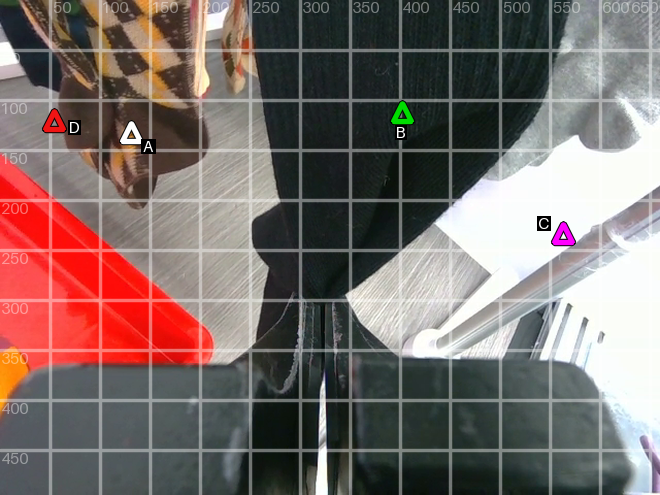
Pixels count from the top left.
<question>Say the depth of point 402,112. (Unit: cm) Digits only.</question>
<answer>8.6</answer>
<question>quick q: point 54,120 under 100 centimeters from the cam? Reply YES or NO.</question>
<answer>YES.</answer>
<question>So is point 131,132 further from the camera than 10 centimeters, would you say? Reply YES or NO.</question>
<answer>YES.</answer>
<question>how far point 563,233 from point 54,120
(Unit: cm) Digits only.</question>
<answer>61.6</answer>
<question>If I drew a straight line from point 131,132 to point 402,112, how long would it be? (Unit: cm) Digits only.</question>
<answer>18.4</answer>
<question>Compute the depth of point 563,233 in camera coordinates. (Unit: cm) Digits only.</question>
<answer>51.6</answer>
